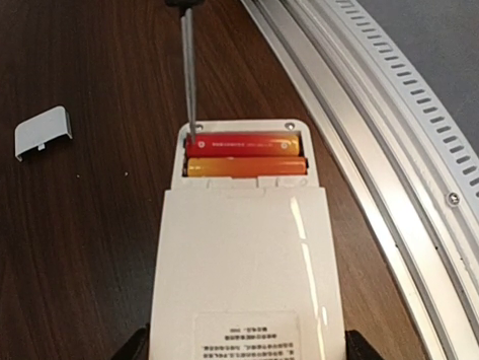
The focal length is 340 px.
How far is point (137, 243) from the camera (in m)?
0.23
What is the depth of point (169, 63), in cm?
30.5
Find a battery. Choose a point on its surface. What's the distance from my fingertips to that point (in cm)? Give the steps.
Where the fingertips would meet: pixel (248, 349), depth ≈ 9.3 cm
Battery: pixel (208, 166), depth ≈ 12.3 cm
Forward = object depth − fingertip depth = 12.3 − 9.3 = 3.0 cm
Right of the fingertips ≈ -1.4 cm
Down from the fingertips ≈ -5.5 cm
Distance = √(forward² + right² + down²) = √(3.0² + (-1.4)² + (-5.5)²) = 6.4 cm
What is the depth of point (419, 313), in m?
0.20
